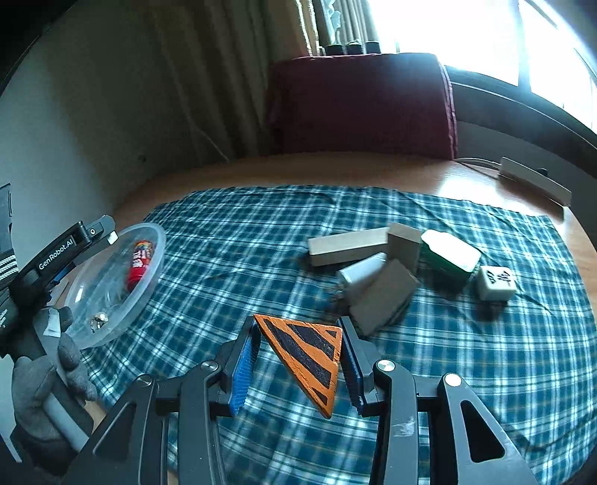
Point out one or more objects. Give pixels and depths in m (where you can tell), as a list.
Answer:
- dark red cushion [362,105]: 0.395 m
- grey-brown wedge [384,300]: 0.163 m
- white mahjong tile [496,284]
- green case [450,257]: 0.178 m

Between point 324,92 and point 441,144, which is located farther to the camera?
point 324,92

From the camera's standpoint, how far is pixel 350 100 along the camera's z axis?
0.401 meters

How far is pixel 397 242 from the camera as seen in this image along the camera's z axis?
0.527ft

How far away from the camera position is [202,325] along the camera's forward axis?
199 millimetres

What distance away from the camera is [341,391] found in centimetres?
14.2

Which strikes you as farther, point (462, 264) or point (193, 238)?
point (193, 238)

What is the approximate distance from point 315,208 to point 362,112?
29.9cm

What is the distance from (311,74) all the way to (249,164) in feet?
0.884

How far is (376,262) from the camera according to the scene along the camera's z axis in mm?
179

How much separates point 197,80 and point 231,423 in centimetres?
85.8

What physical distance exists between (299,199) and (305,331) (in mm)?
256

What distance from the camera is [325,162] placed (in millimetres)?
414

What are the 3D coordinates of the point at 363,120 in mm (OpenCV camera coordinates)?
(138, -308, 417)

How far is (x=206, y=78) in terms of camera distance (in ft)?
1.698

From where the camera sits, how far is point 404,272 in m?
0.154

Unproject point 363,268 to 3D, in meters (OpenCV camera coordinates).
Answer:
(0.051, 0.006, 0.178)

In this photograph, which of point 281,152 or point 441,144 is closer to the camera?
point 441,144
